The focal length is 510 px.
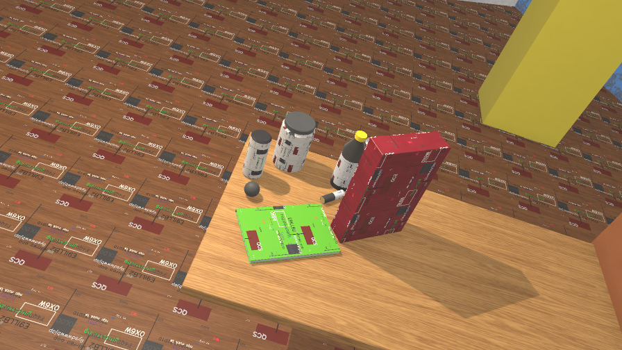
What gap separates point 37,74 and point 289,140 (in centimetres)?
173.9

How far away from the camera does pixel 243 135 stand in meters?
2.55

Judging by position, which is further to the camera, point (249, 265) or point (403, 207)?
point (403, 207)

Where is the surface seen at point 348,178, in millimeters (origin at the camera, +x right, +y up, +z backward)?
(100, -8, -1376)

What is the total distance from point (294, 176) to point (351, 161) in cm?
17.0

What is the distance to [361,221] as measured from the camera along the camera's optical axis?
1.24 meters

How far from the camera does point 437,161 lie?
1179 mm

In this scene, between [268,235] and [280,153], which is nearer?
[268,235]

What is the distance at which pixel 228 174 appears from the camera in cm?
232.4

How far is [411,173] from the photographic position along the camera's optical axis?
117.2 cm

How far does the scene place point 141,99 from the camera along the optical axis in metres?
2.53

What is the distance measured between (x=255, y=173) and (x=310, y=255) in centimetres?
27.0

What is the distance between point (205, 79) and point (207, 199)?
87.9cm

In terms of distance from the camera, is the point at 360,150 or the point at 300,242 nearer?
the point at 300,242

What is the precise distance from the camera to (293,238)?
1232 millimetres

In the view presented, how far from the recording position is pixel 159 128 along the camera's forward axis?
241.8 centimetres

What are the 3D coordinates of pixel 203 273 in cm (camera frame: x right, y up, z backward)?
(-23.2, -21.3, -111.1)

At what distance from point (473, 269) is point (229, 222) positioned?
0.64 meters

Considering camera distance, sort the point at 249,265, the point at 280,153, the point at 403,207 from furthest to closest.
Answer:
1. the point at 280,153
2. the point at 403,207
3. the point at 249,265

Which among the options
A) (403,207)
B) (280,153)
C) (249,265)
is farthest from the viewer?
(280,153)

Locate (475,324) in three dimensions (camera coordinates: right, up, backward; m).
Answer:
(0.386, -0.352, -1.206)

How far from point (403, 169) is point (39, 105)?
1.88 metres

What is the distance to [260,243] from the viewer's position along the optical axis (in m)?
1.20
